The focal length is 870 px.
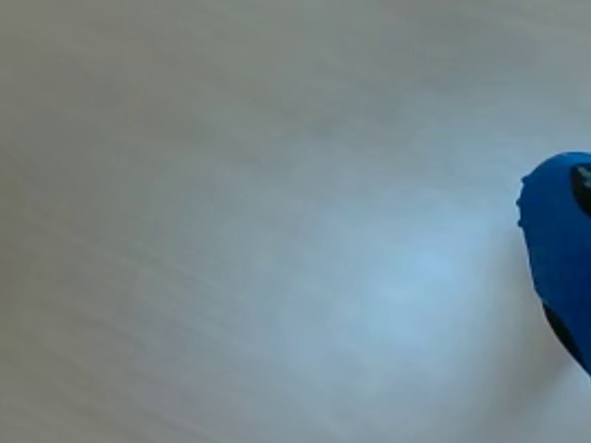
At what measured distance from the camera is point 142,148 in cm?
33.6

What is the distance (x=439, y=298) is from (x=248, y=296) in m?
0.07

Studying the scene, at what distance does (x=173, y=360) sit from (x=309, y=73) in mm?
133

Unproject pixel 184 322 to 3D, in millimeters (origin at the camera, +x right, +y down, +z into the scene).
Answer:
(-40, 36, 312)

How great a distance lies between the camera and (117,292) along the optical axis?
0.31 m

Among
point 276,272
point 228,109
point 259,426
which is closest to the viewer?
point 259,426

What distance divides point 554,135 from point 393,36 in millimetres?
80

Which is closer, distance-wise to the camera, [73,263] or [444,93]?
[73,263]

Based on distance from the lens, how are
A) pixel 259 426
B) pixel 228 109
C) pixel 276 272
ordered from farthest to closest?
pixel 228 109
pixel 276 272
pixel 259 426

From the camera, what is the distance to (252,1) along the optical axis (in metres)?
0.37

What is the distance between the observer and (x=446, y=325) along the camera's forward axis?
326mm

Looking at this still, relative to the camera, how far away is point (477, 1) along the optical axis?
390 millimetres

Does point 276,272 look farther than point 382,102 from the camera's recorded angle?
No

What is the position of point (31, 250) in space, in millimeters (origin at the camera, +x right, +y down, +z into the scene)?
(-97, 10, 314)

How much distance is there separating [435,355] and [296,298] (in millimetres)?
54

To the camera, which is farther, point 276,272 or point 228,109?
point 228,109

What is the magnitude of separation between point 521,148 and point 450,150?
0.101 ft

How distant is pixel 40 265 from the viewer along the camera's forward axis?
31.2cm

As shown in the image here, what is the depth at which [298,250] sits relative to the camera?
1.080 feet

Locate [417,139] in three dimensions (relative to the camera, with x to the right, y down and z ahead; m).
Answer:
(0.050, -0.034, 0.356)

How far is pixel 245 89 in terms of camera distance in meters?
0.35

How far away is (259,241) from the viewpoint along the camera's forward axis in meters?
0.33

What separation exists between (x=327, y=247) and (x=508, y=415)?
0.09 metres
